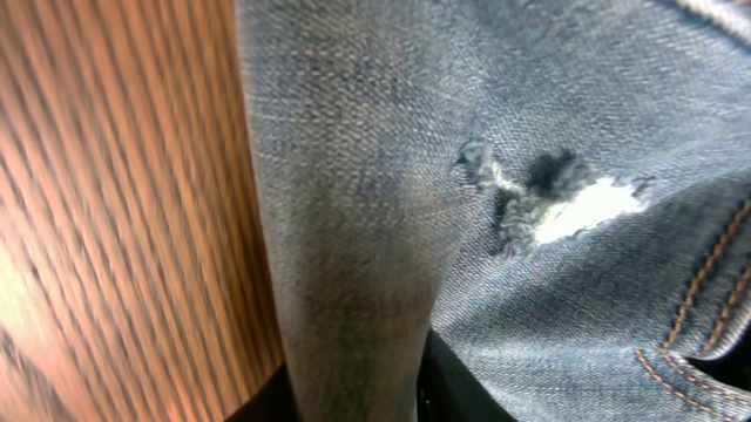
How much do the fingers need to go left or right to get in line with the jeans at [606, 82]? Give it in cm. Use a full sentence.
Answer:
To line the gripper up with the jeans at [606, 82], it needs to move 6.0 cm to the right.
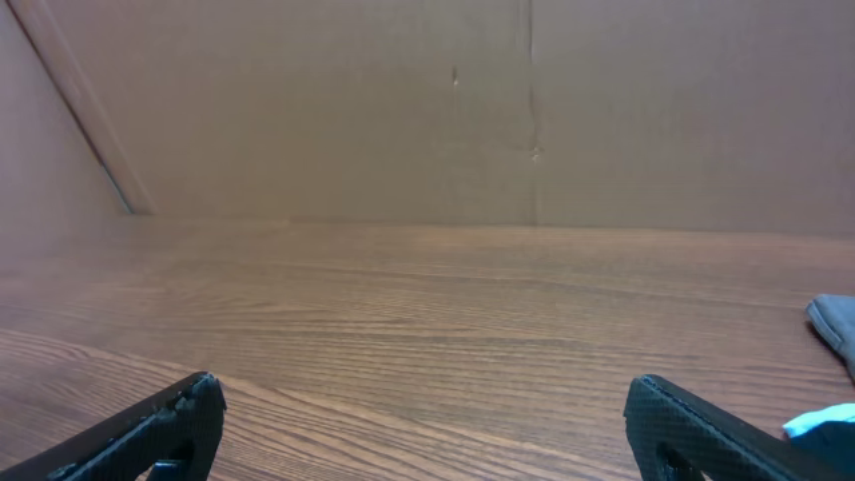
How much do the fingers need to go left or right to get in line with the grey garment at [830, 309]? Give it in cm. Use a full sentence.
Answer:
To line the gripper up with the grey garment at [830, 309], it needs to move 33.4 cm to the right.
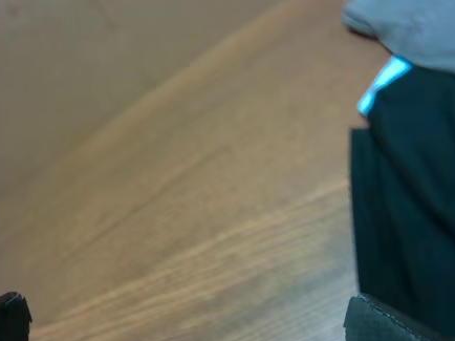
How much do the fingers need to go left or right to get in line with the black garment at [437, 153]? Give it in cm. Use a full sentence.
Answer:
To line the gripper up with the black garment at [437, 153], it needs to move 16.0 cm to the right.
